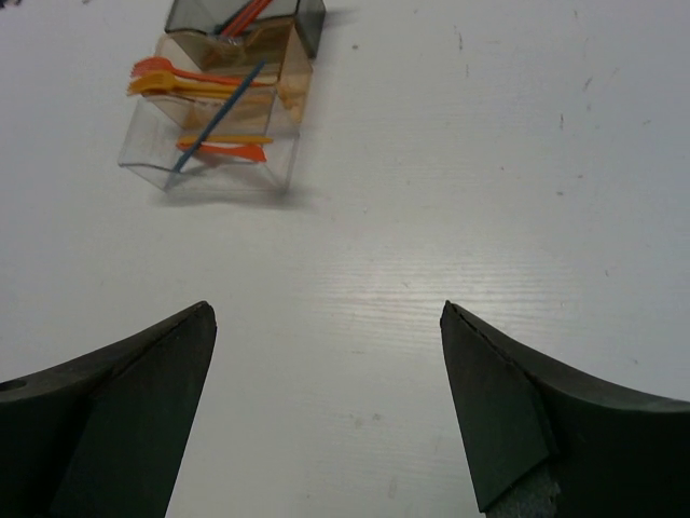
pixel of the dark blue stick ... (222, 112)
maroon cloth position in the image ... not in view
